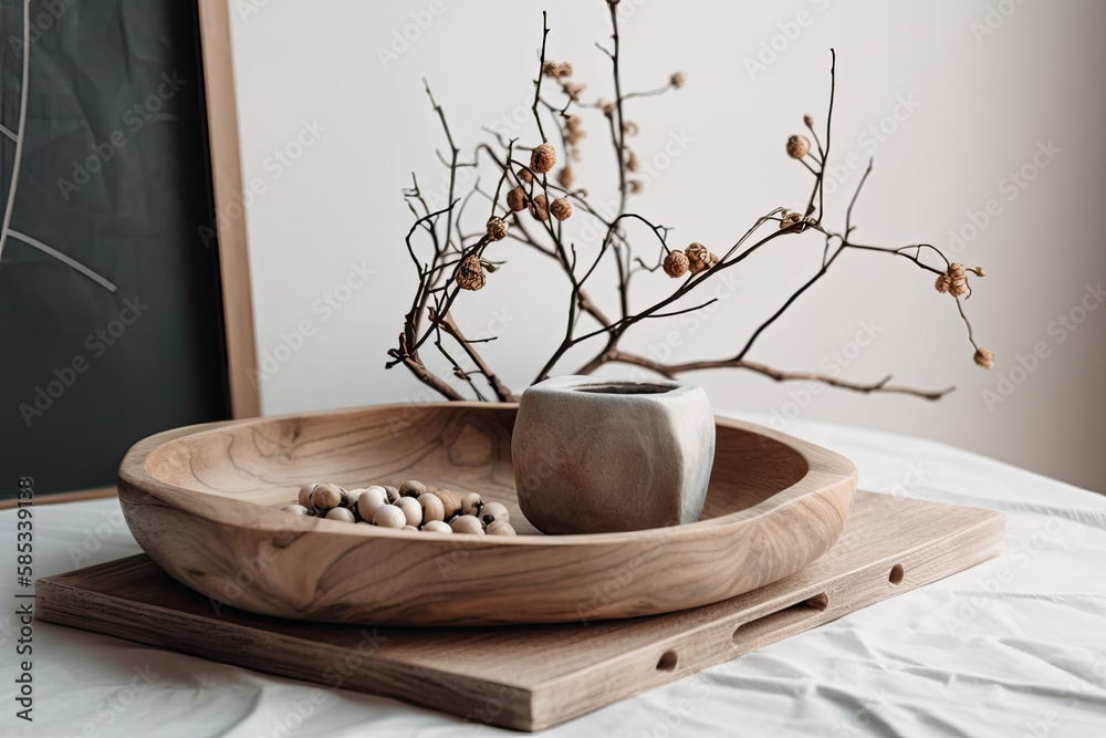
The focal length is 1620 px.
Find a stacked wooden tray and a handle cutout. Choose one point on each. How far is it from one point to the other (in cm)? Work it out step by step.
Stacked wooden tray: pixel (494, 651), depth ≈ 74.9 cm
Handle cutout: pixel (781, 617), depth ≈ 83.1 cm
Offset across the image ≈ 14.4 cm
Depth offset = 83.1 − 74.9 = 8.2 cm
Total distance = √(offset across the image² + depth offset²) = √(14.4² + 8.2²) = 16.6 cm
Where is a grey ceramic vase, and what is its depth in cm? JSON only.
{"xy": [613, 454], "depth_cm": 86.7}
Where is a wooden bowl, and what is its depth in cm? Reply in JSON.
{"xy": [457, 574], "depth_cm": 74.8}
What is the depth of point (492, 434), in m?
1.060
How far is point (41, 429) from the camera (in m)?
1.157
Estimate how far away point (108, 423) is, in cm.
118.9
